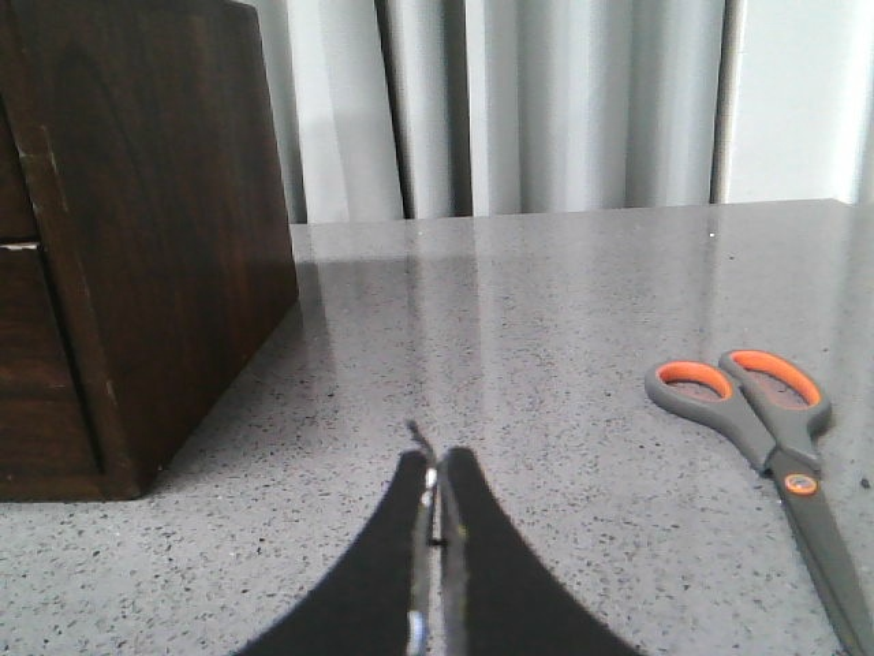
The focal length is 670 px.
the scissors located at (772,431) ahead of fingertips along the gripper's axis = 6.0 in.
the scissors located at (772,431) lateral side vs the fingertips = Right.
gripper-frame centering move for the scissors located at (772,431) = Right by 5.7 in / down by 3.1 in.
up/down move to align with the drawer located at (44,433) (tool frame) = Down by 2.8 in.
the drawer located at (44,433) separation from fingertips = 8.9 in.
